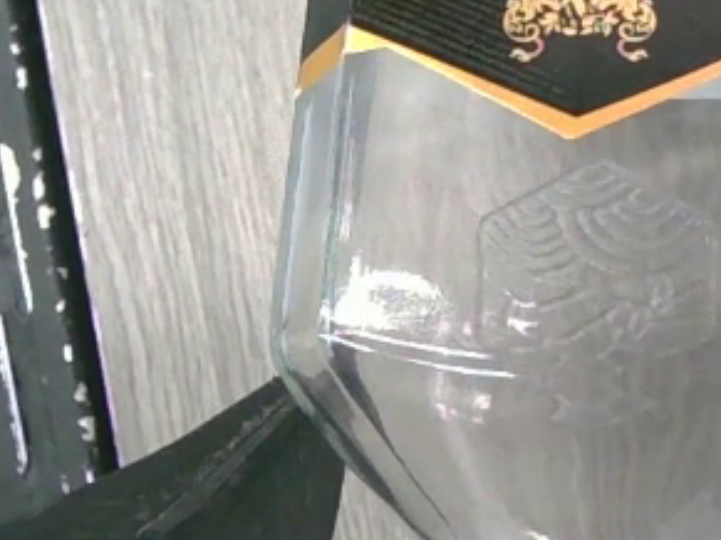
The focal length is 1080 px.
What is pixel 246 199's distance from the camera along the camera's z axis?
26.5 cm

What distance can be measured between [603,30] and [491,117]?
1.5cm

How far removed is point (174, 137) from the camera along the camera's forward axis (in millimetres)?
270

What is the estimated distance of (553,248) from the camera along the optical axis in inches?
4.11

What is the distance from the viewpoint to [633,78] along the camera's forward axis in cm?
10.6

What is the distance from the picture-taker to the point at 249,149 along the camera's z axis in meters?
0.26

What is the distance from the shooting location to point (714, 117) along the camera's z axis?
10.3cm

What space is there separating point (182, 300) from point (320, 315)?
0.545ft

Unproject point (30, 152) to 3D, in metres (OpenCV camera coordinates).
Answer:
(-0.077, -0.029, 0.284)

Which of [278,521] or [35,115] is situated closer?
[278,521]

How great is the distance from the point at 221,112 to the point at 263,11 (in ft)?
0.09

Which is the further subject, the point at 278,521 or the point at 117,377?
the point at 117,377

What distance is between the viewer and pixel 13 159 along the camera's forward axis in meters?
0.29

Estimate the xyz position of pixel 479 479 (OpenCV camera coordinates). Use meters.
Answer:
(0.012, 0.021, 0.108)

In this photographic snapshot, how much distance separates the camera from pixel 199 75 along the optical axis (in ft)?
0.88

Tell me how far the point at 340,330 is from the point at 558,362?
22 mm

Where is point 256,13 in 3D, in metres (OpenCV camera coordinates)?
(-0.023, -0.060, 0.261)

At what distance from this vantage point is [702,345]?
3.98 inches

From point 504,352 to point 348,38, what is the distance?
0.04 m

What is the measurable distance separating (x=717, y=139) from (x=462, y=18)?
0.03 m
